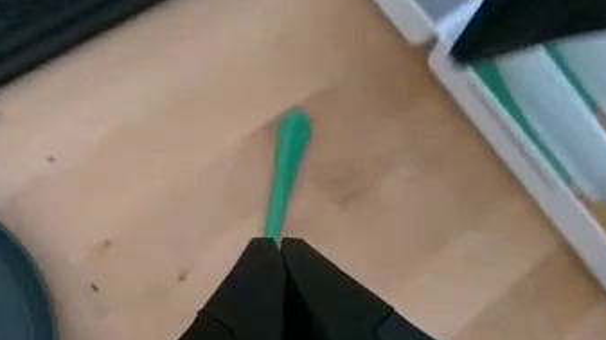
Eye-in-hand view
Prompt: Quick one: depth of the spot at <223, 335>?
A. 6.8 cm
B. 19.8 cm
C. 11.6 cm
D. 33.8 cm
Response: A.

Prompt: I want the one farther from the camera, the spot at <373, 195> or the spot at <378, 335>.
A. the spot at <373, 195>
B. the spot at <378, 335>
Response: A.

Prompt: Give the 3D distance separating the spot at <538, 330> and the spot at <378, 335>.
A. 69.3 cm
B. 222.8 cm
C. 38.6 cm
D. 124.2 cm
Response: C.

Prompt: I need to know which is nearer the camera, the spot at <560, 236> or the spot at <42, 276>.
A. the spot at <560, 236>
B. the spot at <42, 276>
Response: B.

Prompt: Depth of the spot at <538, 330> from the viewer?
A. 26.4 cm
B. 41.6 cm
C. 65.4 cm
Response: B.

Prompt: What is the distance between the camera and the spot at <123, 42>?
A. 12.4 cm
B. 38.9 cm
C. 7.0 cm
D. 22.0 cm
Response: B.

